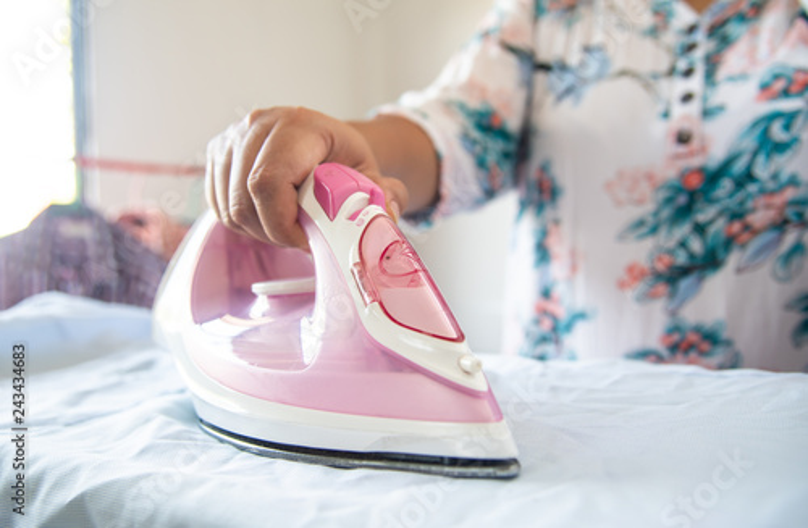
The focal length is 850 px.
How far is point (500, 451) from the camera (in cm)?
49.3
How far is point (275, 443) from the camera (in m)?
0.56
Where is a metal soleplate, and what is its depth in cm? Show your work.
Position in the image: (370, 459)
Edge pixels: (199, 423), (516, 472)
Apparent span = √((516 − 199)² + (472 − 423)²) = 321 px
True span ≈ 19.3 cm
Distance from the camera = focal length × true span ÷ apparent span = 850 × 19.3 ÷ 321 = 51.1 cm
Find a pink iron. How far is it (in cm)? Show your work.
Position in the image: (328, 344)
Edge pixels: (180, 251), (516, 460)
Apparent span = √((516 − 180)² + (460 − 251)²) = 396 px
True span ≈ 26.5 cm
Distance from the camera = focal length × true span ÷ apparent span = 850 × 26.5 ÷ 396 = 56.9 cm
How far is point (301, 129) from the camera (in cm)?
64.6
